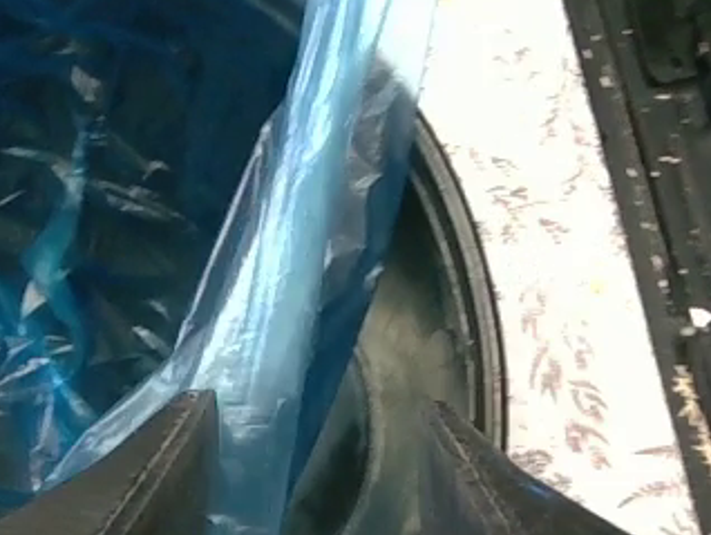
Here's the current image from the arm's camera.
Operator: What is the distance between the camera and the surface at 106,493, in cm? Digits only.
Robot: 9.5
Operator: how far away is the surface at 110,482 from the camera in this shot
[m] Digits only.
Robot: 0.099
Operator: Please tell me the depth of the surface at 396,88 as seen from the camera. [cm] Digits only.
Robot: 18.2
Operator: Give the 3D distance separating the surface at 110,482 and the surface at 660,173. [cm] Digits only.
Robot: 42.5
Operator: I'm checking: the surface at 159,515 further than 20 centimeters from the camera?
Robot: no
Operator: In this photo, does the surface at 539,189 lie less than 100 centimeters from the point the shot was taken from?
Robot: yes
